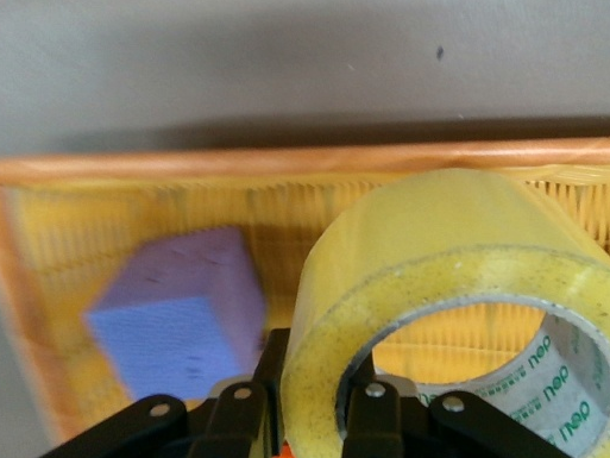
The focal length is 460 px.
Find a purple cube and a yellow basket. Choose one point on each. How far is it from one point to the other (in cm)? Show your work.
Purple cube: at (177, 320), depth ~ 20.7 cm
Yellow basket: at (58, 221), depth ~ 21.8 cm
Difference in the image plane ~ 7.5 cm
Depth difference = 21.8 - 20.7 = 1.1 cm
Straight-line distance = sqrt(difference in the image plane**2 + depth difference**2) = sqrt(7.5**2 + 1.1**2) = 7.6 cm
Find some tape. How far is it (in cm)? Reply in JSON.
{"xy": [434, 242], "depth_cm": 10.2}
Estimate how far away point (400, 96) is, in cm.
23.8
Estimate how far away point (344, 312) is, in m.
0.105
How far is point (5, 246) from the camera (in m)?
0.199
